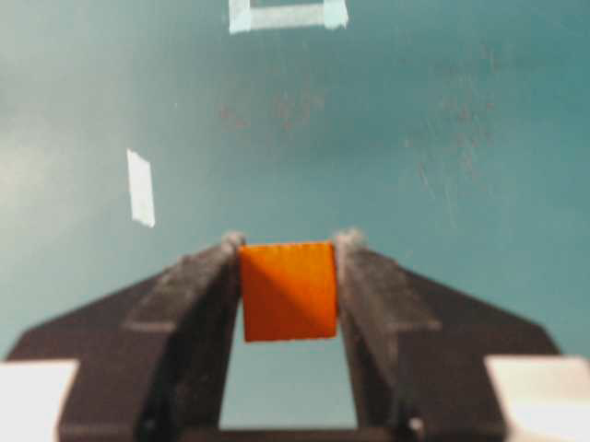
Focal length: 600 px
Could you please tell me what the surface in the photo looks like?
A scuffed, flat teal surface
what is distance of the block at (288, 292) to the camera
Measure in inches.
5.9 inches
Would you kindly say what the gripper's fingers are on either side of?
An orange block
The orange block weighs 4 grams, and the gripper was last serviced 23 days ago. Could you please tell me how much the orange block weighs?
4 grams
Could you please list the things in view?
Orange block, dark gripper fingers, white tape marks
